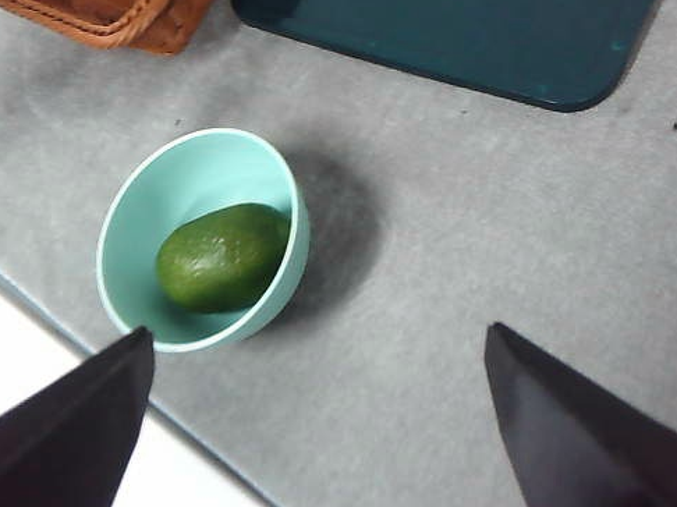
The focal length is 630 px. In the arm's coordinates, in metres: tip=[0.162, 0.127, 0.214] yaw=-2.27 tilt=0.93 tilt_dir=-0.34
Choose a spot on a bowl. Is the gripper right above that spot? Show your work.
Bowl: pixel (162, 197)
Spot straight below the gripper: (506, 445)
Offset right in the image: about -0.171 m
Offset up in the image: about 0.136 m
Image right, in the arm's axes = (cos(yaw), sin(yaw)) = (cos(-2.27), sin(-2.27)) = (-0.644, -0.765)
Image up, in the arm's axes = (-sin(yaw), cos(yaw)) = (0.765, -0.644)
Move = offset right * image right + offset up * image up = -0.171 * (-0.644, -0.765) + 0.136 * (0.765, -0.644) = (0.214, 0.043) m
Target = tip + move = (0.162, 0.127) + (0.214, 0.043) = (0.376, 0.170) m
Length of the move = sqrt(0.214^2 + 0.043^2) = 0.218 m
Lined up (within 0.02 m)? 0.218 >= 0.02, so no
